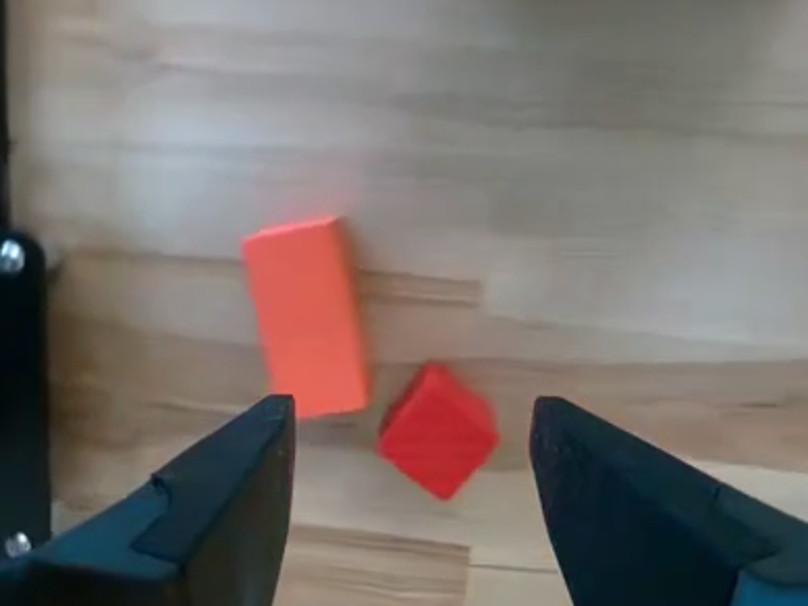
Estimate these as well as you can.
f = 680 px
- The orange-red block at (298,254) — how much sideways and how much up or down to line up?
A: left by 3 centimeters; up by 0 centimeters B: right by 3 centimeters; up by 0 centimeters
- A
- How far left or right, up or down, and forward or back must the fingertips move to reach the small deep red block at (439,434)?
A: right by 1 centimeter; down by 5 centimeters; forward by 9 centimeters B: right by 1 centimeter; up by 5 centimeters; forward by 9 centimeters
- A
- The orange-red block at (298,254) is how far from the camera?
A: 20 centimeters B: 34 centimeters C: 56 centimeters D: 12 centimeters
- A
